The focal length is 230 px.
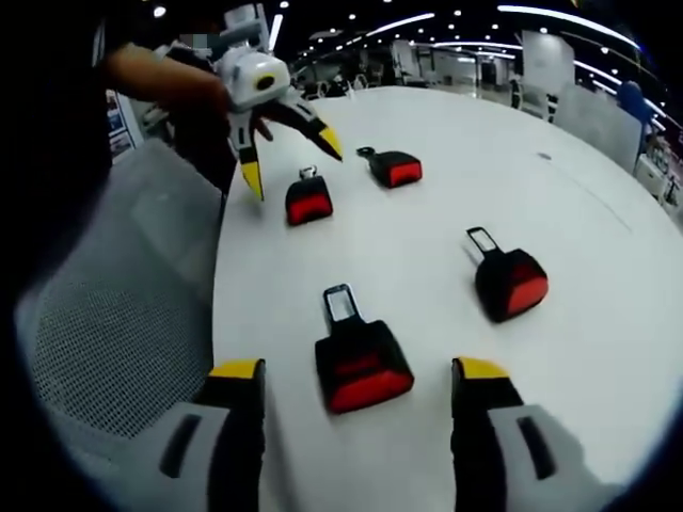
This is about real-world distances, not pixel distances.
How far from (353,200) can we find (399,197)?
0.05m

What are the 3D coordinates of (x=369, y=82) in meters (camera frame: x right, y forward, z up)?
(0.460, 3.923, 4.064)

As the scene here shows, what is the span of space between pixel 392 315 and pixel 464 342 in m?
0.06

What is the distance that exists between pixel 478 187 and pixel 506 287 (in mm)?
180

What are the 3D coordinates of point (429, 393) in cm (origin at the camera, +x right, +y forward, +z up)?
(4.8, 11.2, -7.9)

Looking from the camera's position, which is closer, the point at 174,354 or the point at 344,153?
the point at 174,354

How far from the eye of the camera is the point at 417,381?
4.70 inches

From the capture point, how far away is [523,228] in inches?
7.29

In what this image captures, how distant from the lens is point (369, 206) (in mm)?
246

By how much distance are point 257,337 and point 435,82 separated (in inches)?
236.37

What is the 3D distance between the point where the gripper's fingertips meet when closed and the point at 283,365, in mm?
53

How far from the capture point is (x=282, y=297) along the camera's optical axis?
18.1 centimetres

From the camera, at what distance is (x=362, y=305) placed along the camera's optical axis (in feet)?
0.54

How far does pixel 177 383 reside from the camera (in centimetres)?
11.8

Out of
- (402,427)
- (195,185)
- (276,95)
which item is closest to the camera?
(402,427)

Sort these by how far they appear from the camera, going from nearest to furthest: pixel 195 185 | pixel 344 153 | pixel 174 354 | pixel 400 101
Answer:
pixel 174 354
pixel 195 185
pixel 344 153
pixel 400 101

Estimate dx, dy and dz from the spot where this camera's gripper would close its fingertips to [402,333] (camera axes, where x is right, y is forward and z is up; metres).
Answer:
(0.032, 0.018, 0.013)

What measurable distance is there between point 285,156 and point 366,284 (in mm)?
384

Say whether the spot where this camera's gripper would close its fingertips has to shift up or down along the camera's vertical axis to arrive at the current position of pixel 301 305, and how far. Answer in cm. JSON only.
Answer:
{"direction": "up", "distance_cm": 2.7}

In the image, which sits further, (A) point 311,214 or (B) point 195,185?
(B) point 195,185

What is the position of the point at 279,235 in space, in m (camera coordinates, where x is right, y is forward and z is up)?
(-0.078, 0.240, 0.029)

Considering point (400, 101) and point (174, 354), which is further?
point (400, 101)

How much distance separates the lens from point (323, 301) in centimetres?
17.2

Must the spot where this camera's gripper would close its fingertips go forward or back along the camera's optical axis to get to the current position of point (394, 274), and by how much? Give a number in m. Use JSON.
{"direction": "forward", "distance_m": 0.052}

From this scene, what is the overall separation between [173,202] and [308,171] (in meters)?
0.21

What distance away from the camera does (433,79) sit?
3736 millimetres

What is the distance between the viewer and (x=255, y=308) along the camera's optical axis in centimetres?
17.7
